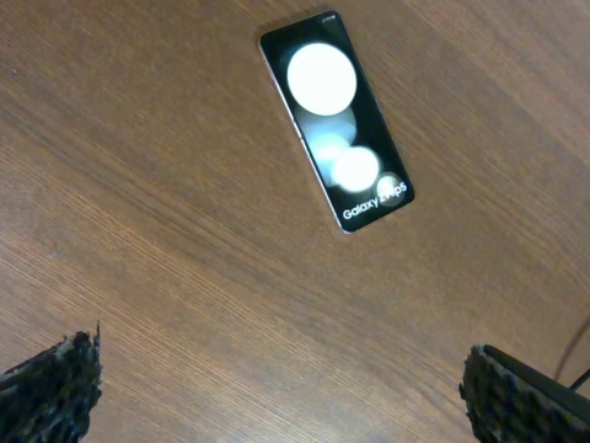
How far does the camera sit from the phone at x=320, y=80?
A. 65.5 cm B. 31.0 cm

B

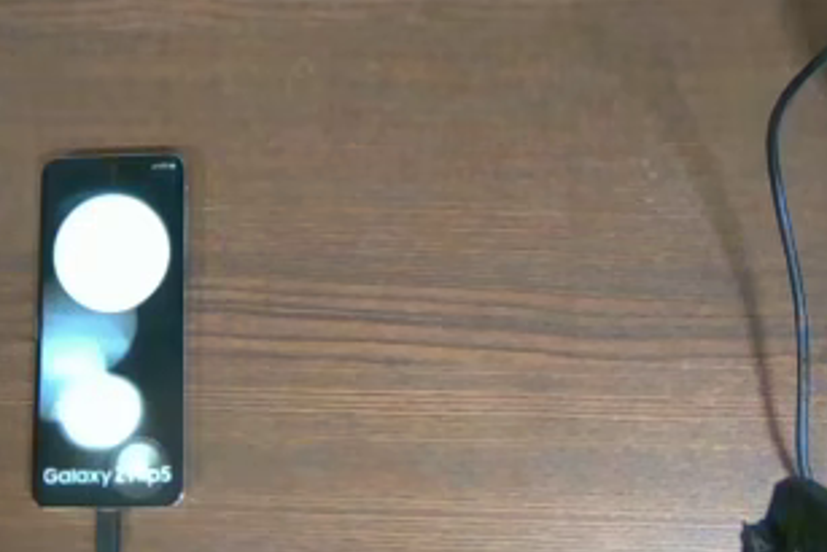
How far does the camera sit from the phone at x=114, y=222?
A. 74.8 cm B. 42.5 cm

B

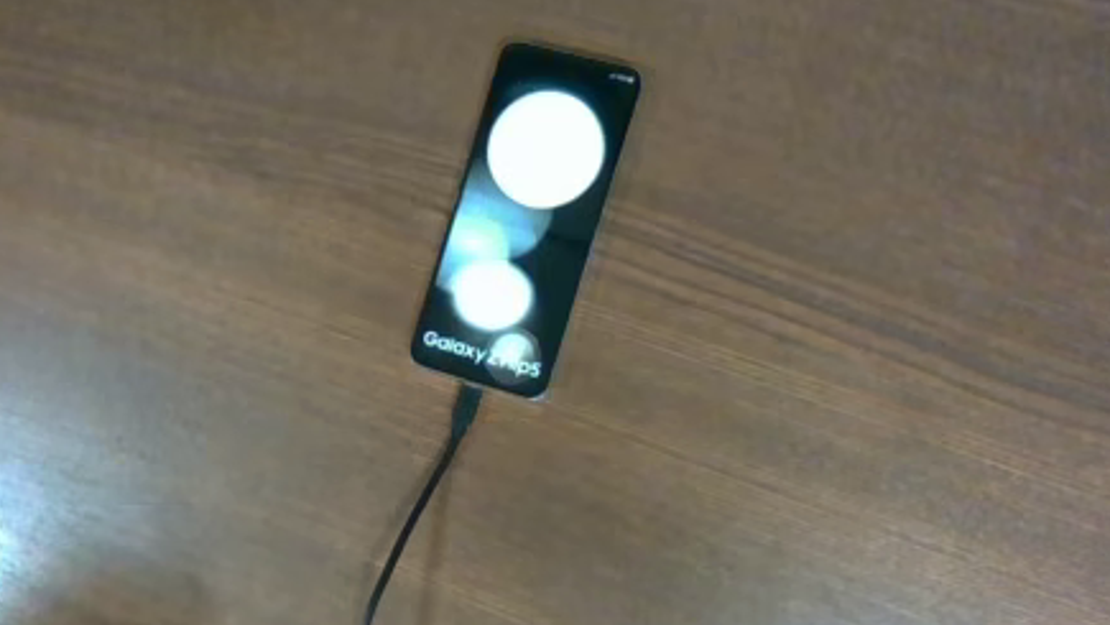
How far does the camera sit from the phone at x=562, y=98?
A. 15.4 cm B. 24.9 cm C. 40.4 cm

C

